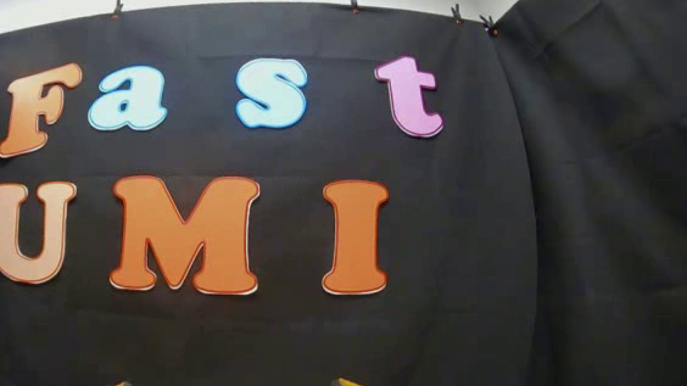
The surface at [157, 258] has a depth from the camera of 862 mm.
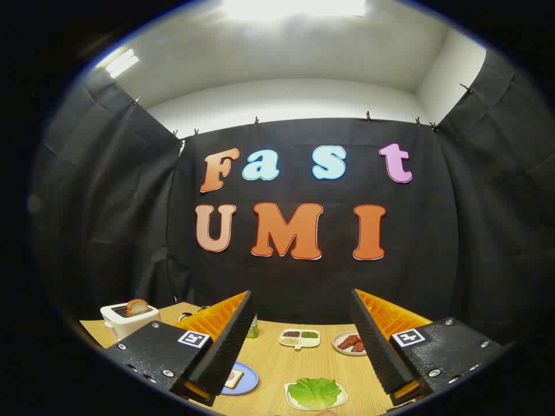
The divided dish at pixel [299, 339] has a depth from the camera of 552 mm.
